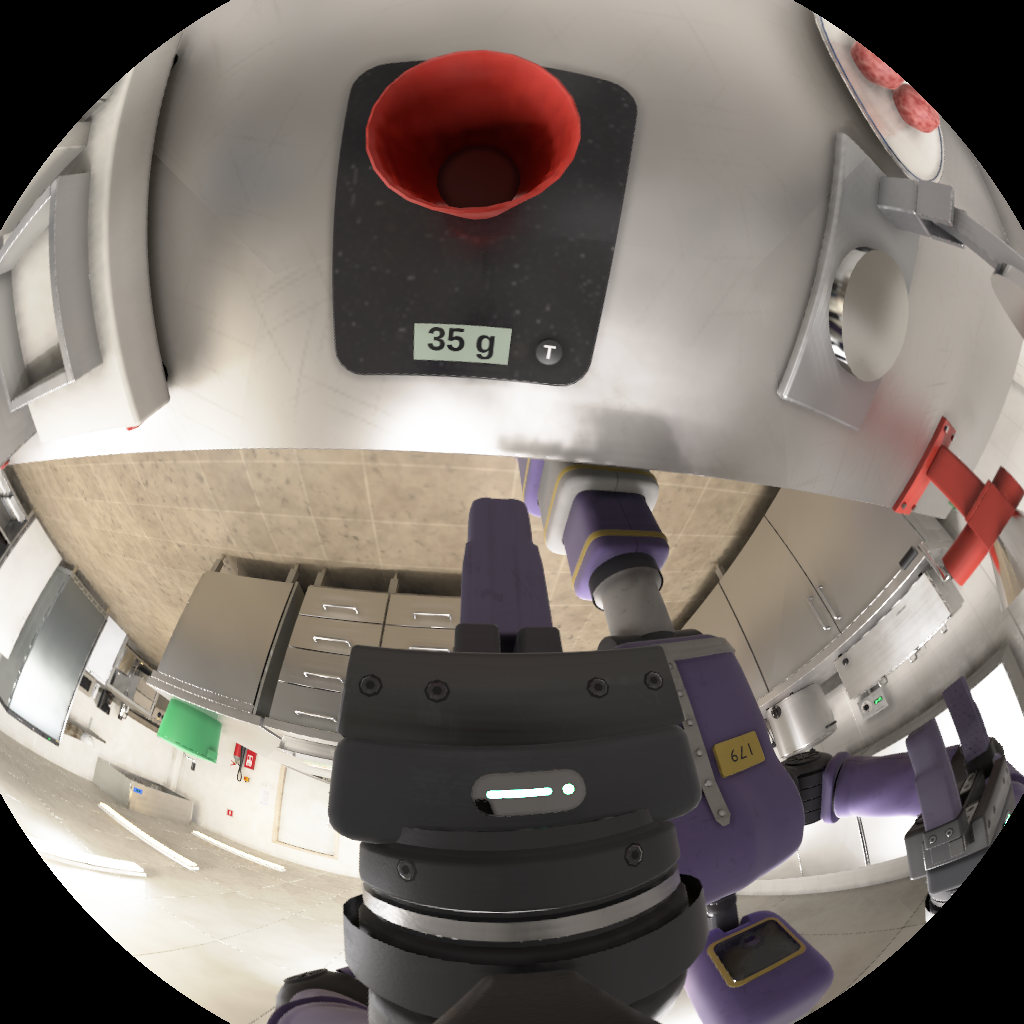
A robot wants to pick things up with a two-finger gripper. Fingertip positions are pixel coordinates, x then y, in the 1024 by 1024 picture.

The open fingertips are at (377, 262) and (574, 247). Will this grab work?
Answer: No

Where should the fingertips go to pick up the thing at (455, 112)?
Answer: [[363, 134], [585, 121]]

